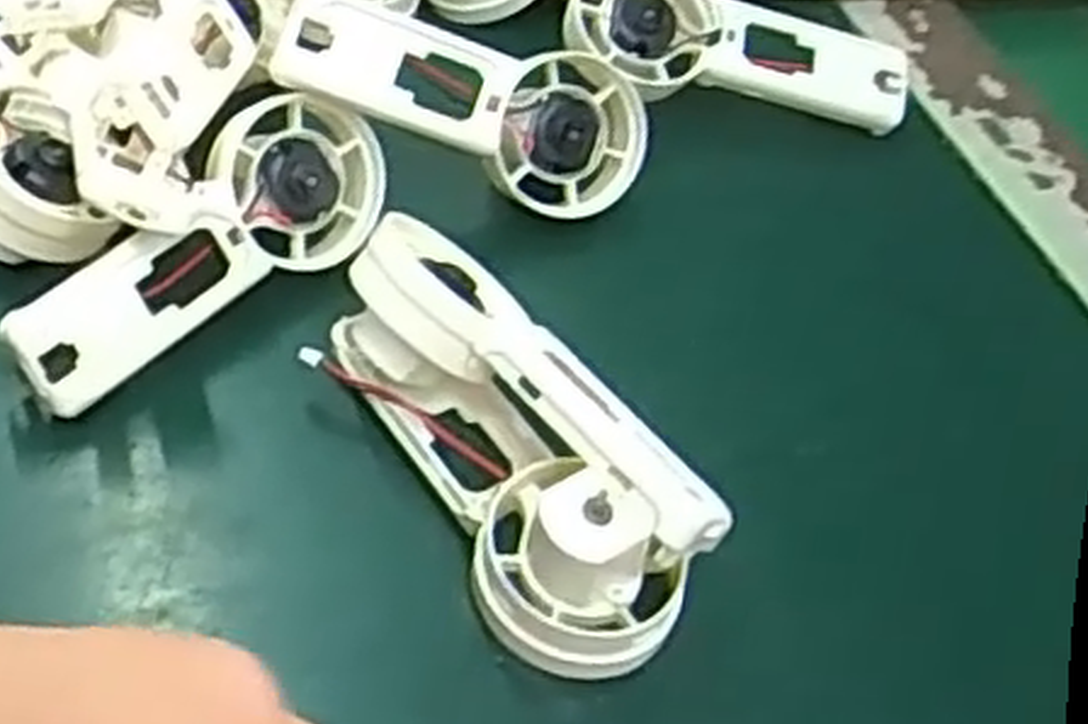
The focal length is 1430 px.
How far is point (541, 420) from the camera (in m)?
0.265
